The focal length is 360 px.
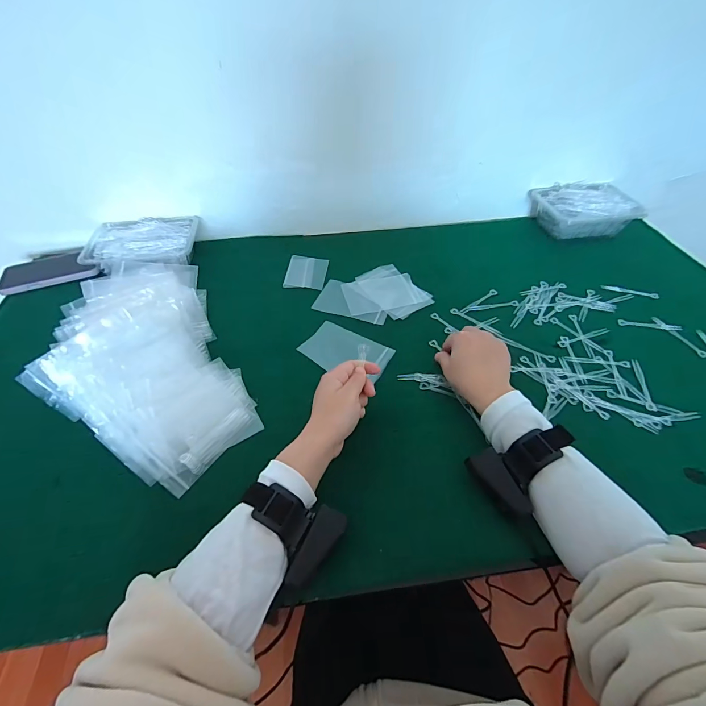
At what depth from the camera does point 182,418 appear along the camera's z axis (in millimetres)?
415

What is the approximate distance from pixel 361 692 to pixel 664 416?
1.535 ft

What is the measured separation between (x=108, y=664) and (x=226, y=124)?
0.906 m

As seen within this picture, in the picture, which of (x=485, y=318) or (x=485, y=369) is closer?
(x=485, y=369)

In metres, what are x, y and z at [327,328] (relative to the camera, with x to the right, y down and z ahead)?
(-0.039, -0.036, 0.535)

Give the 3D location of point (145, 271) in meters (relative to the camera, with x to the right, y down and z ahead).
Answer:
(-0.317, -0.124, 0.543)

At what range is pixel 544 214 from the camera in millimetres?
688

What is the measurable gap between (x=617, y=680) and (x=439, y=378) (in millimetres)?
312

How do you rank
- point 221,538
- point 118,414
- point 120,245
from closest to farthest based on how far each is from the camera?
point 221,538 → point 118,414 → point 120,245

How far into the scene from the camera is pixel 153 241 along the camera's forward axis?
59.8 cm

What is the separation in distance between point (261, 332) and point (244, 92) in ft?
1.908

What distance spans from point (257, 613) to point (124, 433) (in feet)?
0.770

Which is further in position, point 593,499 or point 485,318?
point 485,318

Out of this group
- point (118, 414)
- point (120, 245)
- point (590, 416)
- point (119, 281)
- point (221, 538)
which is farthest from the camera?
point (120, 245)

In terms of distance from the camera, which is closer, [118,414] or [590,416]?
[118,414]

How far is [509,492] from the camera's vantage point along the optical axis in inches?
14.17

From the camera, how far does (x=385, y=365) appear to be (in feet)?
1.630

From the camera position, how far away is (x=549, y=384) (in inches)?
18.57

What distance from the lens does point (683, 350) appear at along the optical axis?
0.515 m

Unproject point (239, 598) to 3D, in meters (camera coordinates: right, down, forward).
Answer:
(-0.089, 0.192, 0.280)

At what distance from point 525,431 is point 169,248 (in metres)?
0.594

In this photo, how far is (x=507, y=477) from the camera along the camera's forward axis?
36.4 cm

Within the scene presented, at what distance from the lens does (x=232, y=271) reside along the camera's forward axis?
614 mm
